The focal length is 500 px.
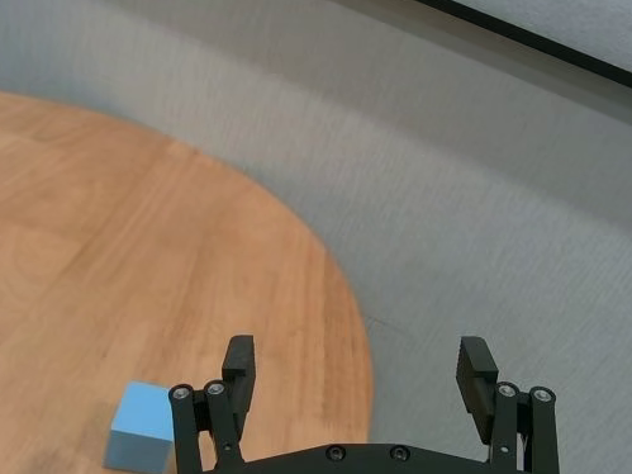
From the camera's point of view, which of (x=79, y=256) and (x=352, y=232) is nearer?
(x=79, y=256)

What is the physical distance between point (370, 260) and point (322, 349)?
232 mm

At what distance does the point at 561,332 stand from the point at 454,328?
11.9 cm

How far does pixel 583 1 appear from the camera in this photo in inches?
16.45

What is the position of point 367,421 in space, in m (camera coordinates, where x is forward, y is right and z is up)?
(0.333, 0.034, -0.121)

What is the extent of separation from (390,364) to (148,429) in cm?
44.6

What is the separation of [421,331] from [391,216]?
15.5cm

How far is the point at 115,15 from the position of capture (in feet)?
1.816

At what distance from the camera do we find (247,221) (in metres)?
0.496

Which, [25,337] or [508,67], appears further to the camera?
[508,67]

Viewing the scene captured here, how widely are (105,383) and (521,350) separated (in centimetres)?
47.0

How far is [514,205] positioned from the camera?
52.0 cm

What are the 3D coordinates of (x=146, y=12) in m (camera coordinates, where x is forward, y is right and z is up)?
(0.542, -0.187, 0.248)

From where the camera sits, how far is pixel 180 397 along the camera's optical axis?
141mm

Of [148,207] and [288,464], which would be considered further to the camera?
[148,207]

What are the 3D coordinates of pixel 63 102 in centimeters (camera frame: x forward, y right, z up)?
(61.9, -31.4, 16.9)

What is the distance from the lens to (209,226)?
46.6cm

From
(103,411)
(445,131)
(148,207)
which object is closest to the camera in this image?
(103,411)

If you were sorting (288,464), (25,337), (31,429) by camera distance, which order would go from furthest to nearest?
(25,337) > (31,429) > (288,464)

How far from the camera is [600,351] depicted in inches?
22.05

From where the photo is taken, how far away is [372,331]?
2.080 ft

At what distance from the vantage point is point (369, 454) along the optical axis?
0.113m

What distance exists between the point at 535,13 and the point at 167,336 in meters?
0.407
